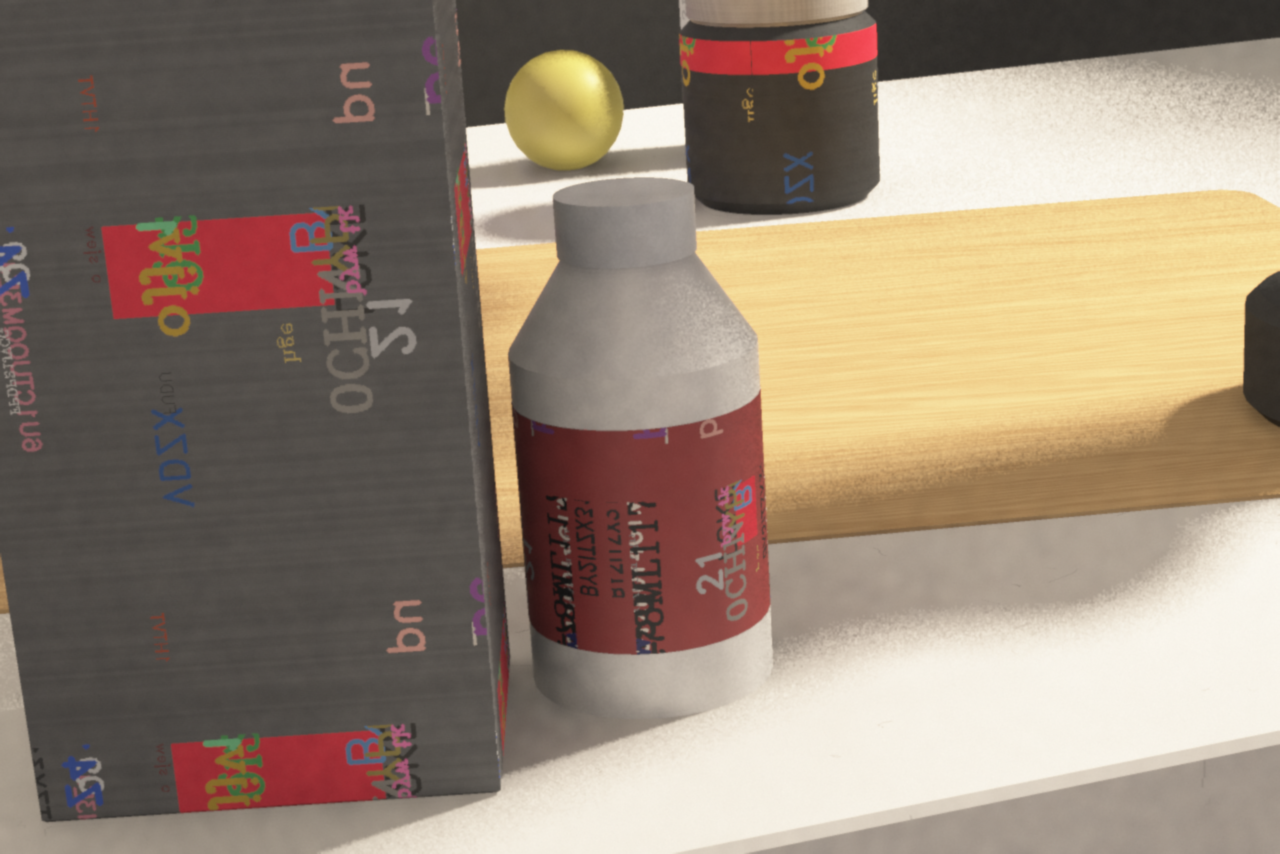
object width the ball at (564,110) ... 0.055 m
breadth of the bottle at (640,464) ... 0.053 m
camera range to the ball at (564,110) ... 1.045 m
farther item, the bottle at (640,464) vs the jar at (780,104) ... the jar
